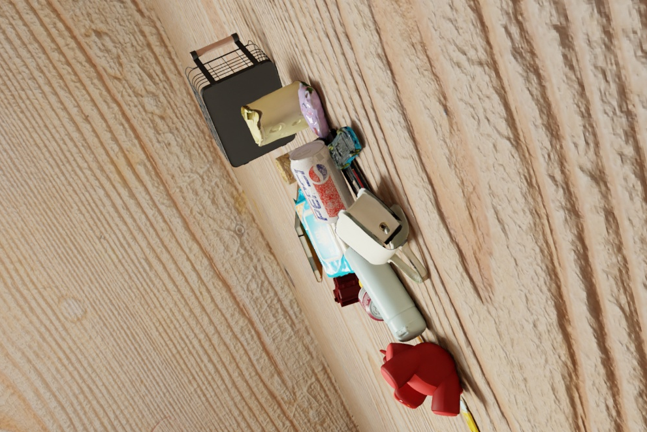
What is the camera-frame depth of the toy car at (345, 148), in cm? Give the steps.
Opposite edges: (337, 131), (353, 160)
Real span across the view ≈ 5.5 cm
Apparent span = √((353 - 337)² + (160 - 131)²) = 33 px
Focal length ≈ 600 px
Depth = focal length × real span / apparent span = 600 × 5.5 / 33 = 100.0 cm
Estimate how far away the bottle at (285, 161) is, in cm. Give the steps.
Opposite edges: (275, 162), (329, 136)
Real span across the view ≈ 11.2 cm
Apparent span = √((329 - 275)² + (162 - 136)²) = 60 px
Depth = focal length × real span / apparent span = 600 × 11.2 / 60 = 112.0 cm
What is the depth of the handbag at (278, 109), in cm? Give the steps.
Opposite edges: (241, 113), (302, 83)
Real span across the view ≈ 12.7 cm
Apparent span = √((302 - 241)² + (113 - 83)²) = 68 px
Depth = focal length × real span / apparent span = 600 × 12.7 / 68 = 112.1 cm
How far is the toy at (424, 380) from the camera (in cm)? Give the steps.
Opposite edges: (383, 378), (459, 378)
Real span across the view ≈ 14.0 cm
Apparent span = 459 - 383 = 76 px
Depth = focal length × real span / apparent span = 600 × 14.0 / 76 = 110.5 cm
